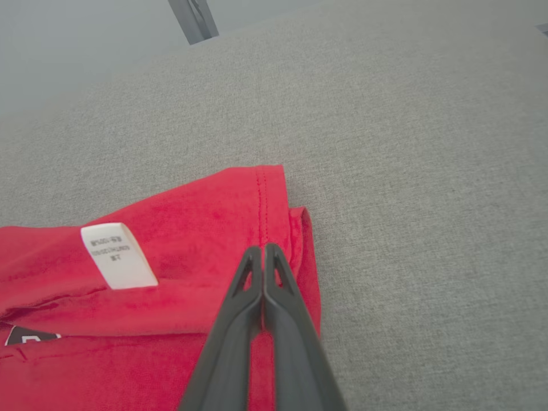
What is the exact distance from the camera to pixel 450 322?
0.446 ft

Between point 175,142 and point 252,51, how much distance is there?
143mm

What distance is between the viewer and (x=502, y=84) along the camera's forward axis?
21.1 cm

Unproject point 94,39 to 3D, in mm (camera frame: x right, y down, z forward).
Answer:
(-385, -356, 600)

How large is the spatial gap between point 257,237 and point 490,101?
7.50 inches

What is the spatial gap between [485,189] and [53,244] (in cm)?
26.6

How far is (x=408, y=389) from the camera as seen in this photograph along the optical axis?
0.402 ft

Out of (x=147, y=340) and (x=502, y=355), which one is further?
(x=147, y=340)

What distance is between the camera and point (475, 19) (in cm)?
26.4

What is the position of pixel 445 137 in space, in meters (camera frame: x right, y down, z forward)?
(0.113, -0.045, 0.194)

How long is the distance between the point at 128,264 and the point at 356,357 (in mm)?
115

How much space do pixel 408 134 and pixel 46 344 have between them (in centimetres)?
27.5

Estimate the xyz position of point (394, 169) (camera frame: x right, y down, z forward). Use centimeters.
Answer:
(7.7, -2.2, 18.6)

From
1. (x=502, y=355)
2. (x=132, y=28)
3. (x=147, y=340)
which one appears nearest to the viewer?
(x=502, y=355)

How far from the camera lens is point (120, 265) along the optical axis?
0.12 m

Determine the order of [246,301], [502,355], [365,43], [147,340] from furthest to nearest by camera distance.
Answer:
[365,43] > [147,340] > [502,355] > [246,301]

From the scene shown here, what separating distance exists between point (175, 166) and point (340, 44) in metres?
0.19

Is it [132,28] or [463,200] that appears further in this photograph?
[132,28]

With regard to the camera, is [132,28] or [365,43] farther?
[132,28]

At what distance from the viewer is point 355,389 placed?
12.5cm

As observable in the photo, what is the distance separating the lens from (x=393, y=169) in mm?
187

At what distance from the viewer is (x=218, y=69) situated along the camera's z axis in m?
0.30

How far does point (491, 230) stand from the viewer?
0.16 metres
